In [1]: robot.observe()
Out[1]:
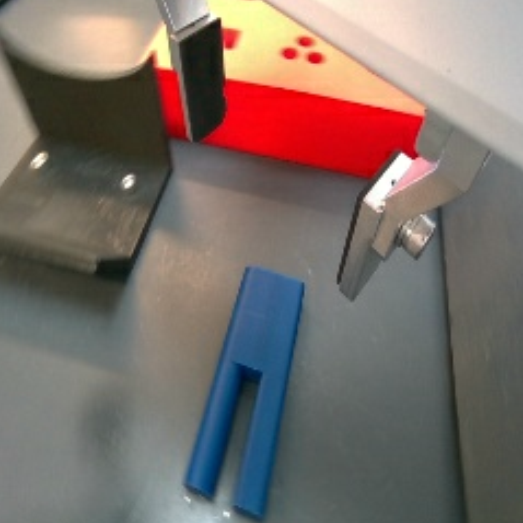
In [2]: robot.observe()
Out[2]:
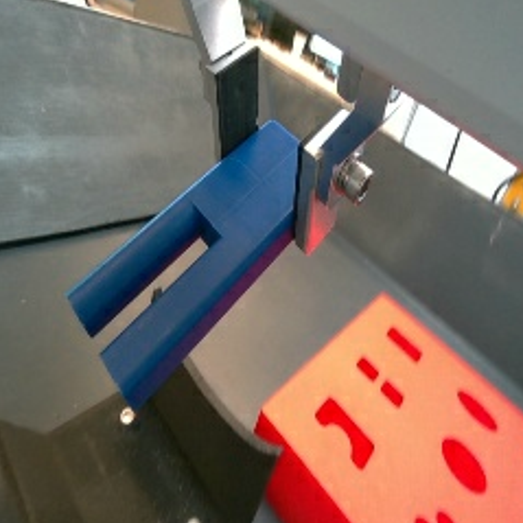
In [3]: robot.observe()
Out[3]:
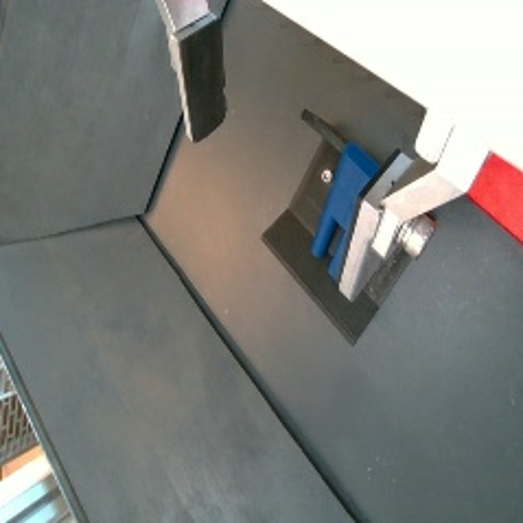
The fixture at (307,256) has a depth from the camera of 13.5 inches.
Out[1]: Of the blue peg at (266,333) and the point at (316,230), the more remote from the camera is the point at (316,230).
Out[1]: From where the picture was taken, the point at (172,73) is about 10.1 inches away.
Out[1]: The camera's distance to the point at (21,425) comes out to 7.1 inches.
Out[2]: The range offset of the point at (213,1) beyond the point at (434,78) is 2.2 inches.
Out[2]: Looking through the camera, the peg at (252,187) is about 5.3 inches away.
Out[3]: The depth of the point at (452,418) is 12.2 inches.
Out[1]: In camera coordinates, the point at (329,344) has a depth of 8.2 inches.
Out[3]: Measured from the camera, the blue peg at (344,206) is 11.2 inches away.
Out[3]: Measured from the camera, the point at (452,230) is 11.8 inches away.
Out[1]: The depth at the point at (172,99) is 10.6 inches.
